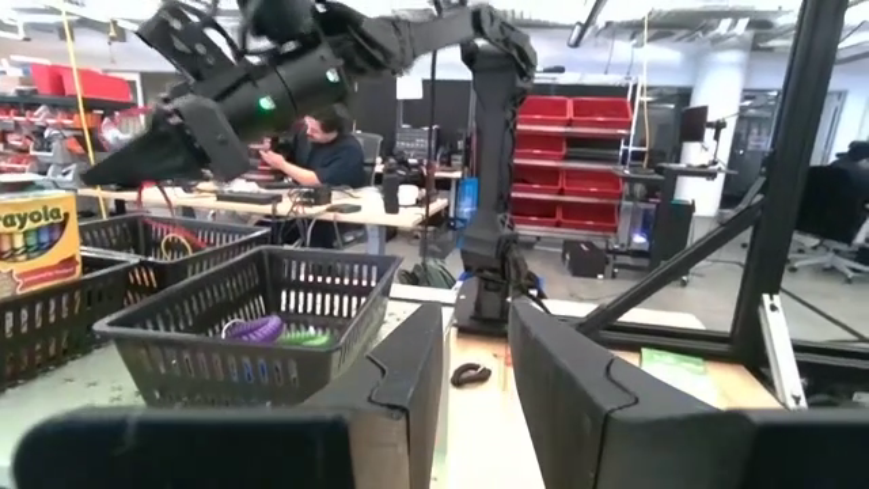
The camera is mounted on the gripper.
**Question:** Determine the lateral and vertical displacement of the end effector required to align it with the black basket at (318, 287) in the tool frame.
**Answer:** left 10 centimetres, then down 9 centimetres

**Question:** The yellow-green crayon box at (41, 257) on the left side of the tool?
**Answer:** yes

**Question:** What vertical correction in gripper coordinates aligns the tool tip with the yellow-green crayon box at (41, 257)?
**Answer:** down 4 centimetres

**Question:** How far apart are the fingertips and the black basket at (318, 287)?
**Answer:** about 24 centimetres

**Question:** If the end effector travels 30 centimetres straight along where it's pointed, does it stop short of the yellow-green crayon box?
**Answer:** no

